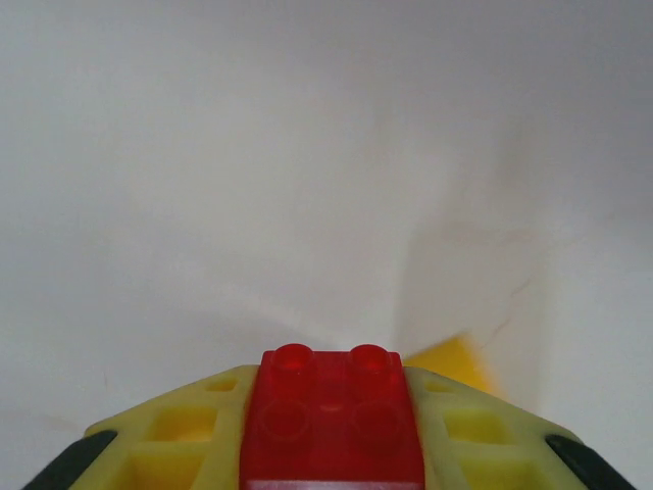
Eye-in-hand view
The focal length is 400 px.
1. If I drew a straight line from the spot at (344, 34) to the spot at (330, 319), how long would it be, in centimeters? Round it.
10 cm
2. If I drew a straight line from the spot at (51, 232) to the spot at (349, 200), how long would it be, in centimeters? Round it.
12 cm
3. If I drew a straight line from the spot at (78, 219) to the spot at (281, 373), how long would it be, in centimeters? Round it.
12 cm
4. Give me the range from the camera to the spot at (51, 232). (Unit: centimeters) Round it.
15 cm
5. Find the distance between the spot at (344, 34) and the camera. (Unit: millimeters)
130 mm
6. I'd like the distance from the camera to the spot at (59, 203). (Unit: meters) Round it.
0.15 m
